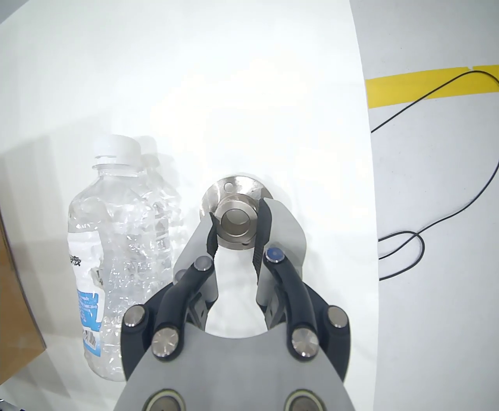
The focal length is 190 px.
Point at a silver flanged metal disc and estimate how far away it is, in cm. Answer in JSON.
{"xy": [232, 199], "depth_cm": 11.8}
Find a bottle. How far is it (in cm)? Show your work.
Location: (117, 254)
Edge pixels: (71, 262), (167, 252)
Size in the image = √((167 - 71)² + (262 - 252)²) = 97 px
Actual size ≈ 6.4 cm
Distance from the camera = focal length × actual size / size in the image = 190 × 6.4 / 97 = 12.5 cm
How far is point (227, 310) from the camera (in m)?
0.169
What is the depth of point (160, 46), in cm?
14.2
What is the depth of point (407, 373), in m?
0.729
